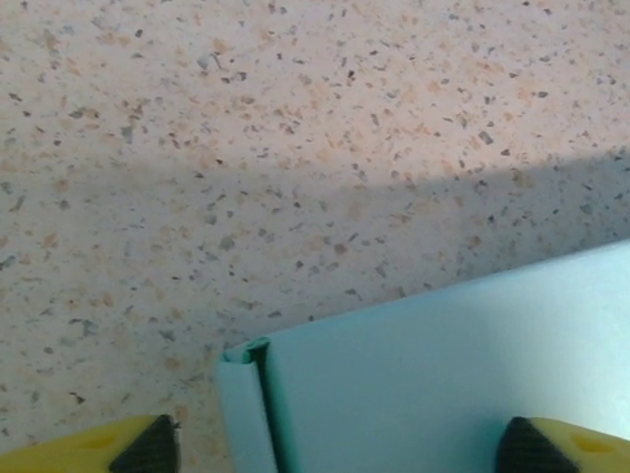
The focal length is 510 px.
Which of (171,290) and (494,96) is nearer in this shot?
(171,290)

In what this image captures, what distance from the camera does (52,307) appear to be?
4.45 inches

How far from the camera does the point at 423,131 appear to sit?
0.147 meters

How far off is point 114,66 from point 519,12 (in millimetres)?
126

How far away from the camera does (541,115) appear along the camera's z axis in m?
0.159

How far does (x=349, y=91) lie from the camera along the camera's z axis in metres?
0.143

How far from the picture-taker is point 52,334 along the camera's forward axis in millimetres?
112

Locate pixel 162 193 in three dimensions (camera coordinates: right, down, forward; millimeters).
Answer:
(-37, -10, 125)

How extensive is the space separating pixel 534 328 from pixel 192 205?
0.271 ft

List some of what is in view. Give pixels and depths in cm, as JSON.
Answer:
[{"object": "box", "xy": [503, 376], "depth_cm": 9.2}]

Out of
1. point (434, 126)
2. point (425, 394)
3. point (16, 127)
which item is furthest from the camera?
point (434, 126)

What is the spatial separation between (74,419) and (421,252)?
0.308 feet

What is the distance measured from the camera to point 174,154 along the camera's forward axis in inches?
5.01

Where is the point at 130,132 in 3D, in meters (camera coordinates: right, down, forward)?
(-0.045, -0.025, 0.126)

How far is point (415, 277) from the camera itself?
136 mm

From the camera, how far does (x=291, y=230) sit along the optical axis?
0.428 feet

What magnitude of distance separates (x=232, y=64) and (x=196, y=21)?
1.5 centimetres

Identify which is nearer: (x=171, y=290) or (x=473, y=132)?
(x=171, y=290)
